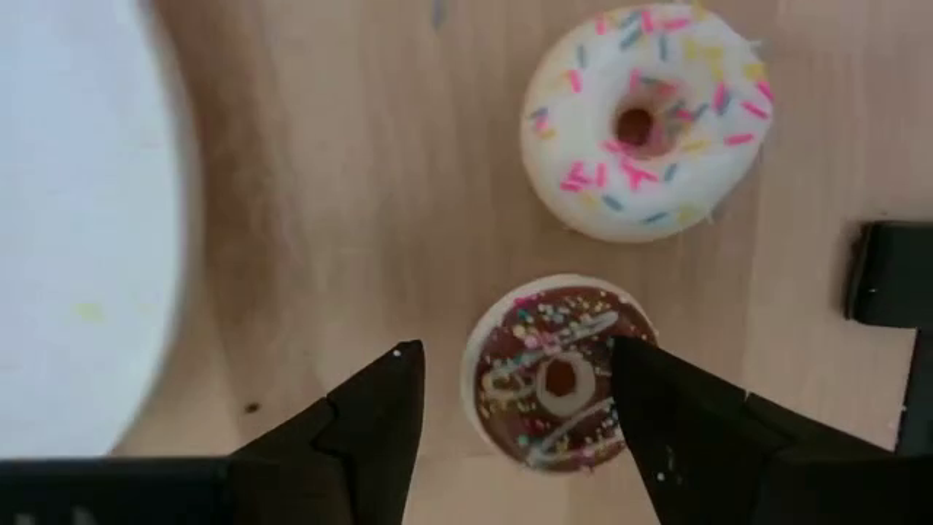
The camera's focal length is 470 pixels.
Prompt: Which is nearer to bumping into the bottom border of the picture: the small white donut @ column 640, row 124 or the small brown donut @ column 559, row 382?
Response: the small brown donut

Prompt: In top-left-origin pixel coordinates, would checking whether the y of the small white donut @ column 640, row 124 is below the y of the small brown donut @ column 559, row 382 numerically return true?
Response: yes

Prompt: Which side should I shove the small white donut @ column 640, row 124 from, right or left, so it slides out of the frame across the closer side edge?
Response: left

